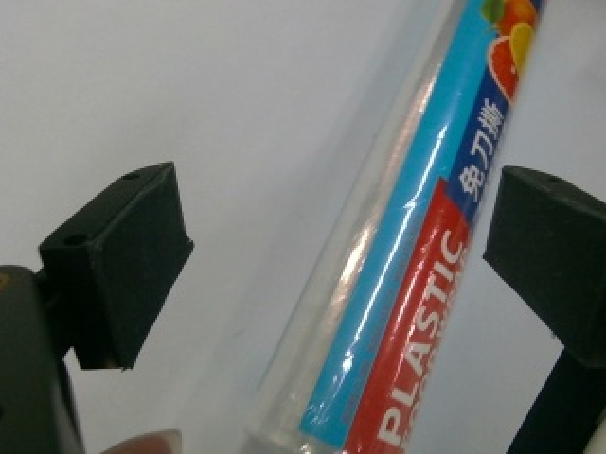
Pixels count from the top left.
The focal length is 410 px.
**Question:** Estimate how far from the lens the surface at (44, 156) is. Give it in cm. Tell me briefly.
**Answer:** The range from the camera to the surface at (44, 156) is 22 centimeters.

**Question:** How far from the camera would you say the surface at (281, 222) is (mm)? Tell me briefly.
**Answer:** From where the picture was taken, the surface at (281, 222) is about 214 millimeters away.

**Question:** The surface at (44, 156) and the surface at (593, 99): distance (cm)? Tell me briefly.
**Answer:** The Euclidean distance from the surface at (44, 156) to the surface at (593, 99) measures 33 centimeters.

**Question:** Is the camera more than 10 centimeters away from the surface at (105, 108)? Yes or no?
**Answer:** Yes.

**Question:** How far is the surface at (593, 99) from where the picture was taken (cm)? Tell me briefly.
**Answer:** Seen from the camera, the surface at (593, 99) lies at a depth of 26 centimeters.

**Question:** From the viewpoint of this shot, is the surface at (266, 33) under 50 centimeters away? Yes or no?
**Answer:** Yes.

